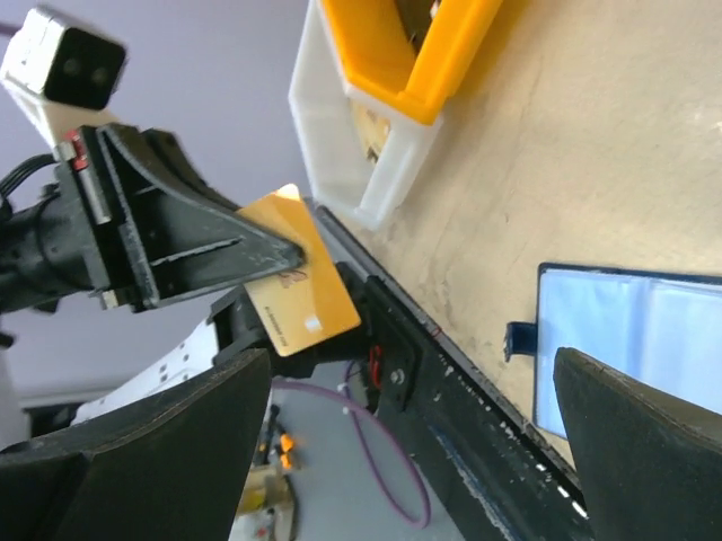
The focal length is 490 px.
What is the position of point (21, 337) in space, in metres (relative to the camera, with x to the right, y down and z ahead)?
(-0.436, 0.087, 0.679)

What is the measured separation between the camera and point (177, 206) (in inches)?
11.01

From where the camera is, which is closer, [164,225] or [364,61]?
[164,225]

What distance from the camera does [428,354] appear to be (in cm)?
41.9

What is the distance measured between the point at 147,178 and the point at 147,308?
0.071 metres

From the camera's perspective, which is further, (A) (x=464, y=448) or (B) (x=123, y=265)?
(A) (x=464, y=448)

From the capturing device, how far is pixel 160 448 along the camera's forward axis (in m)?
0.088

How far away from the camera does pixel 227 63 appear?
0.624 meters

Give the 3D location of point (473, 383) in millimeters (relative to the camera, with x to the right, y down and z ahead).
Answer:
(86, 86, 365)

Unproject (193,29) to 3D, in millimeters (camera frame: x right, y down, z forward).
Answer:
(-193, -280, 594)

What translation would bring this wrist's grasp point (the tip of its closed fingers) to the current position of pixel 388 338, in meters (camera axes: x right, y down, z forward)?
(0.013, 0.037, 0.322)

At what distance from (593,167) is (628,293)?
0.074 metres

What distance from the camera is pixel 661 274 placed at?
0.724 ft

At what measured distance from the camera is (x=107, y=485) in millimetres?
74

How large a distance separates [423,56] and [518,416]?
0.809ft

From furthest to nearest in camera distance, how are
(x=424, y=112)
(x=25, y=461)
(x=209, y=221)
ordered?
(x=424, y=112), (x=209, y=221), (x=25, y=461)

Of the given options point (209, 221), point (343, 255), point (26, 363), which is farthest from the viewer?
point (26, 363)

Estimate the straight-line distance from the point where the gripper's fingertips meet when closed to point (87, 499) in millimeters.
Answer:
93

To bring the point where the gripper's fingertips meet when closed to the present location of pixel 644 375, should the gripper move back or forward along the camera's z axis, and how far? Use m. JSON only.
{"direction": "forward", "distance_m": 0.069}

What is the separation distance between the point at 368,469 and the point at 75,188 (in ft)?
1.317

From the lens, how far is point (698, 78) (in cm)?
20.2

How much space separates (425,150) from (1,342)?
1.041 feet

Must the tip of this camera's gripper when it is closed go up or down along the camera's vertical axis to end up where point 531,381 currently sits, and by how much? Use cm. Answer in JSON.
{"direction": "down", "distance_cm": 4.4}

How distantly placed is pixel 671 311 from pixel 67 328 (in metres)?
0.724

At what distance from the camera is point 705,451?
6.6 cm

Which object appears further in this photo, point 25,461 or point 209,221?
point 209,221

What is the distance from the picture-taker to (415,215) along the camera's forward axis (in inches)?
17.24
